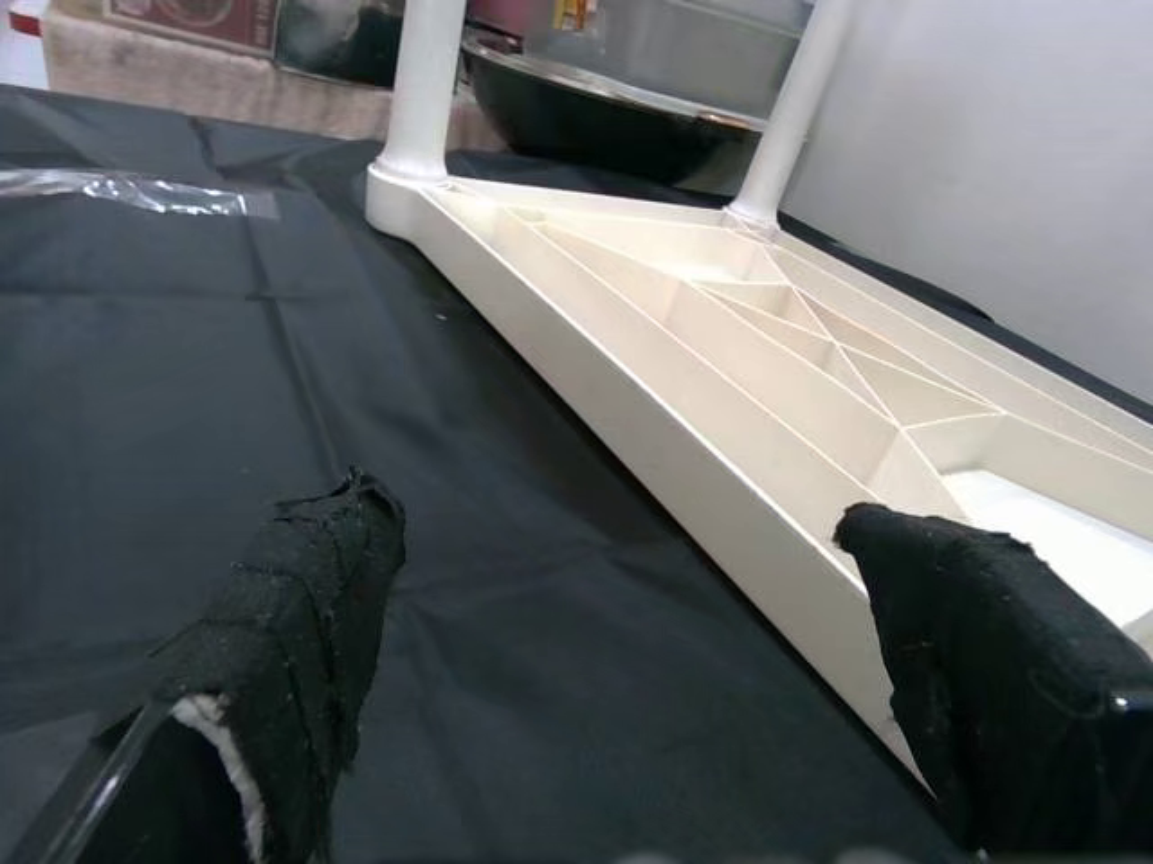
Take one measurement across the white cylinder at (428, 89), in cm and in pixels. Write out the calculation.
Physical span ≈ 3.6 cm
Opposite edges: (395, 85), (452, 92)
Apparent span = √((452 - 395)² + (92 - 85)²) = 57 px
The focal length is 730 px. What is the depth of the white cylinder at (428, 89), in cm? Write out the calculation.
Depth = focal length × physical span / apparent span = 730 × 3.6 / 57 = 46.1 cm
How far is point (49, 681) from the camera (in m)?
0.158
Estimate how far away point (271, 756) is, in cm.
6.3
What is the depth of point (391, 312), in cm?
36.6
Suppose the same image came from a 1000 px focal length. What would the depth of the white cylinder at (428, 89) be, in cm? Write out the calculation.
Depth = focal length × physical span / apparent span = 1000 × 3.6 / 57 = 63.2 cm
